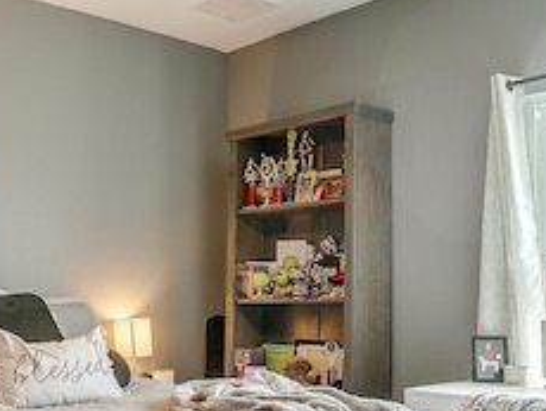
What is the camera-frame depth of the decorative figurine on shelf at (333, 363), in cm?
391.7
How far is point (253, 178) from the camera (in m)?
4.316
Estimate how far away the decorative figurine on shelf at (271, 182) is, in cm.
421.9
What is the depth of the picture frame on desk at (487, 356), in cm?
317.8
